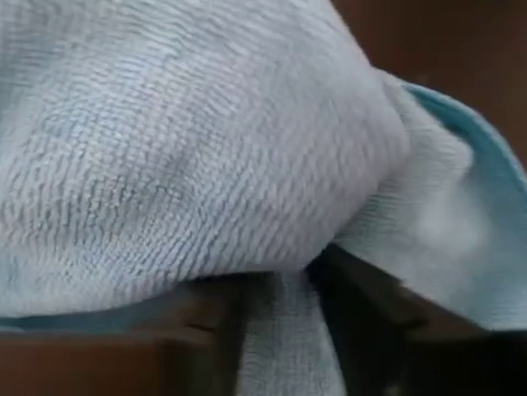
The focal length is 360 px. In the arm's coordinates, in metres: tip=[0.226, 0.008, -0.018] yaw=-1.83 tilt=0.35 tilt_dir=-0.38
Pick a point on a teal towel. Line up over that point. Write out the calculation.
Teal towel: pixel (272, 329)
Going straight down, the gripper lands at: (281, 263)
Error right in the image ≈ -0.004 m
Error up in the image ≈ -0.018 m
Image right, in the arm's axes = (cos(yaw), sin(yaw)) = (cos(-1.83), sin(-1.83)) = (-0.256, -0.967)
Image up, in the arm's axes = (-sin(yaw), cos(yaw)) = (0.967, -0.256)
Move = error right * image right + error up * image up = -0.004 * (-0.256, -0.967) + (-0.018) * (0.967, -0.256) = (-0.016, 0.008) m
Goal = tip + move = (0.226, 0.008) + (-0.016, 0.008) = (0.210, 0.016) m
Distance to move = sqrt((-0.016)^2 + 0.008^2) = 0.018 m
Lined up to begin with (within 0.02 m)? 0.018 < 0.02, so yes
